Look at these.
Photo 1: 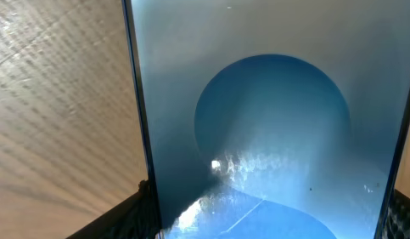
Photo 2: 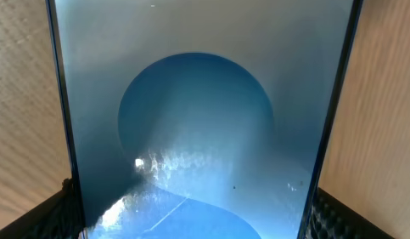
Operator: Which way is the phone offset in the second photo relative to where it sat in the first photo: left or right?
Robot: left
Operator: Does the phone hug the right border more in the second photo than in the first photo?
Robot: no
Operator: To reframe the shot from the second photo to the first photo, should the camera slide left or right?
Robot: left
